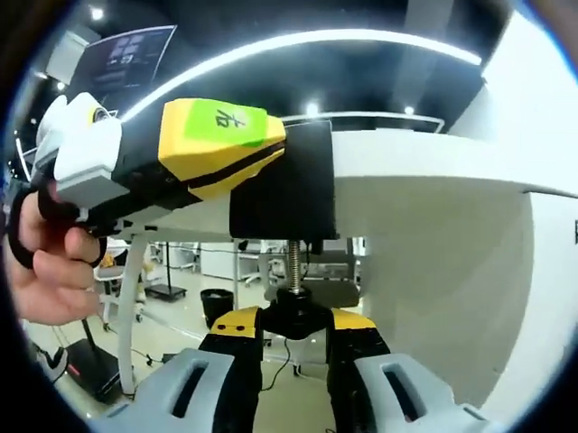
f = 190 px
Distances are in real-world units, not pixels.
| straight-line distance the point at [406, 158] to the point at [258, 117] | 0.06 meters |
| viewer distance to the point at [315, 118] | 2.90 meters |
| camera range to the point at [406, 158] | 0.07 meters |
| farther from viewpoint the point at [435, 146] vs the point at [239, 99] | the point at [239, 99] |
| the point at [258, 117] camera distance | 0.06 meters |
